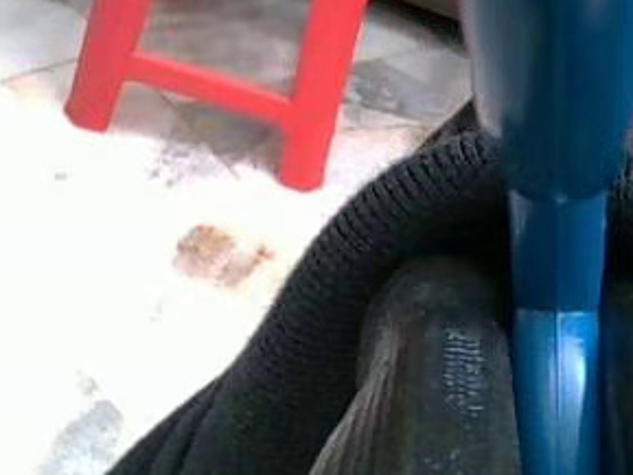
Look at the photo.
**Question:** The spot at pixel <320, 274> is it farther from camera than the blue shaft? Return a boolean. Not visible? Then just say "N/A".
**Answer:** true

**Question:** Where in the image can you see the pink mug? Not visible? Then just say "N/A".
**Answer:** N/A

